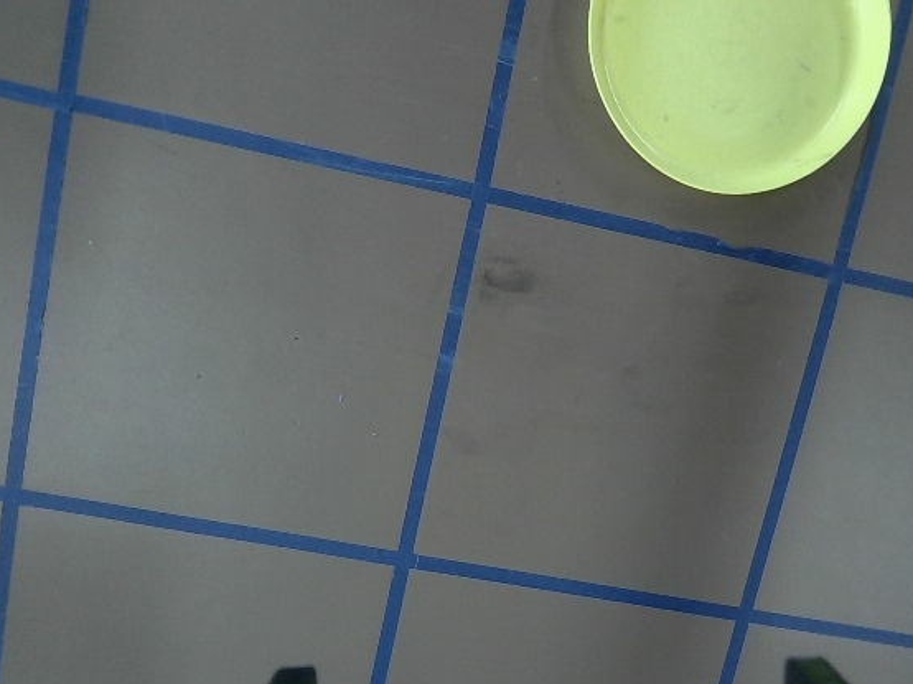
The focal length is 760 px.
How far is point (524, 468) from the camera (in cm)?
49.6
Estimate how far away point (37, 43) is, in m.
0.428
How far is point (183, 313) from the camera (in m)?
0.460
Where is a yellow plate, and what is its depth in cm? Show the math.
Location: (739, 94)
Edges: (602, 97), (875, 97)
Span in the image = 875 - 602 = 273 px
Real span ~ 16.8 cm
Depth = focal length * real span / span in the image = 760 * 16.8 / 273 = 46.8 cm
